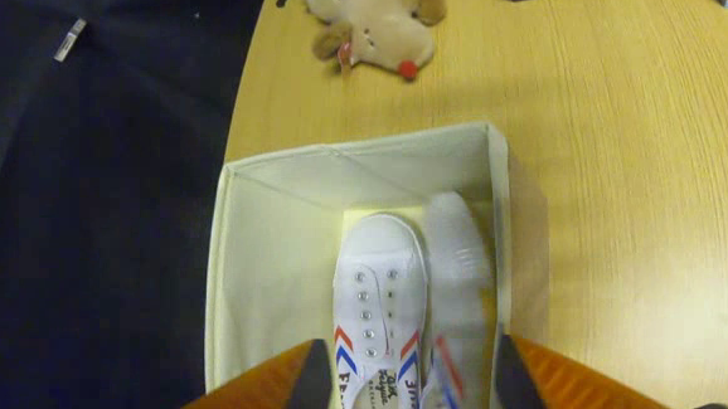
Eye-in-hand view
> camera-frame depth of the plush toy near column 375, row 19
0.396 metres
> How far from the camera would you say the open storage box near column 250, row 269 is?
0.289 metres
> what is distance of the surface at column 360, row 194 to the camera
0.321 metres
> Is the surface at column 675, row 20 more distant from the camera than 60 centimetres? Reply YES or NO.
NO
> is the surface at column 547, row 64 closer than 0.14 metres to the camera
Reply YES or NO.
NO
